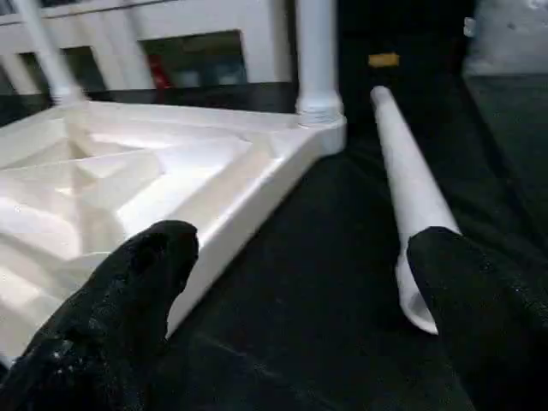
- From the camera, how far is point x=365, y=63? (Unit: cm) Digits only.
= 68.1
- How far would I have to move to get from point x=175, y=331 to point x=365, y=63 in a straight line? (Unit: cm) Digits only.
= 64.4
- Let me know the depth of point x=175, y=331. (Unit: cm) Digits only.
= 21.9
